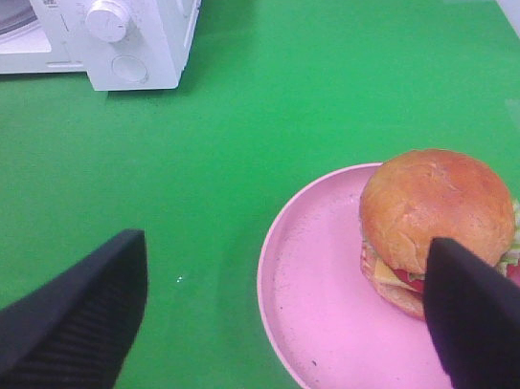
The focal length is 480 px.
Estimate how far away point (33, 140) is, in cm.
48.9
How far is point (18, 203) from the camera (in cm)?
43.8
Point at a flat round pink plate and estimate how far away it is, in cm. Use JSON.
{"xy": [320, 313], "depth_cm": 35.6}
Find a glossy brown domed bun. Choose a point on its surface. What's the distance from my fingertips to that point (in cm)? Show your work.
Where the fingertips would meet: at (291, 266), depth: about 12.0 cm
Glossy brown domed bun: at (435, 207), depth: about 30.4 cm
Ahead = object depth - fingertip depth = 30.4 - 12.0 = 18.4 cm
Right of the fingertips: about 9.2 cm
Down from the fingertips: about 1.0 cm
Distance = sqrt(ahead^2 + right^2 + down^2) = sqrt(18.4^2 + 9.2^2 + 1.0^2) = 20.6 cm
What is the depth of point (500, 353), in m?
0.09
